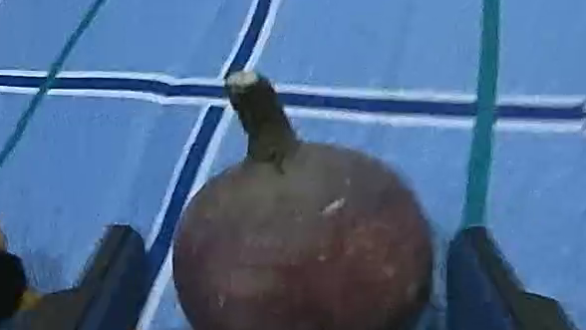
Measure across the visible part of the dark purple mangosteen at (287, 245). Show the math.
Physical size ~ 4.8 cm
Edges: (183, 210), (429, 293)
Apparent size = sqrt((429 - 183)**2 + (293 - 210)**2) = 260 px
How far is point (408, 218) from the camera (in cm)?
10.6
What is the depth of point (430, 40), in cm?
17.6
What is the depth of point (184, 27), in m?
0.213
